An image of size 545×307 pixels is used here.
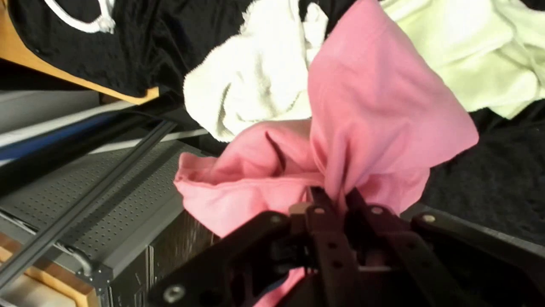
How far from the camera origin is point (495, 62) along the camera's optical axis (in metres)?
0.318

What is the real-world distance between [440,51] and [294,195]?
0.235 meters

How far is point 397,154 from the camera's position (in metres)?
0.146

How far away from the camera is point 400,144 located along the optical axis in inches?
5.69

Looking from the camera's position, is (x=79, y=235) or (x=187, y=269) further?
(x=79, y=235)

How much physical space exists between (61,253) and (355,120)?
1.102m

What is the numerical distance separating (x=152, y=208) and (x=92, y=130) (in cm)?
37.3

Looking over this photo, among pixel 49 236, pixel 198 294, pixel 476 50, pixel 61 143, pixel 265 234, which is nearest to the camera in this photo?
pixel 198 294

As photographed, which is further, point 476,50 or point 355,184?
point 476,50

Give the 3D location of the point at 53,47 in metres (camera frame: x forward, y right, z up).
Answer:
(0.573, -0.404, 0.198)

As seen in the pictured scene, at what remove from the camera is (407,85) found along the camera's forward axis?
0.480 ft

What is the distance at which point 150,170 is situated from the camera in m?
1.322

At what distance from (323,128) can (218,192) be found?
6.6 cm

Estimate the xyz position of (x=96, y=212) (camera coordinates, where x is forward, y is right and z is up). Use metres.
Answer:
(1.090, -0.622, -0.198)

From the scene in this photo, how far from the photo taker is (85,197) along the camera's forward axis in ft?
3.211

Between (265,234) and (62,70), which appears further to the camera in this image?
(62,70)

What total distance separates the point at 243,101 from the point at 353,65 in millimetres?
276

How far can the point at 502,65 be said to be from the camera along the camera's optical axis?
0.317 metres

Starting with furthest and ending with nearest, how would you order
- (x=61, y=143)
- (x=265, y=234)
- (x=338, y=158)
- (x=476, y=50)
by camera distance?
(x=61, y=143) > (x=476, y=50) > (x=338, y=158) > (x=265, y=234)

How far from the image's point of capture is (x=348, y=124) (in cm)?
13.9

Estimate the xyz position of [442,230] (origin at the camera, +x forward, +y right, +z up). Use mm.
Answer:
(114, 61, -27)

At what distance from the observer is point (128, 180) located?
124.5cm

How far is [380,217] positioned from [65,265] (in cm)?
107.4
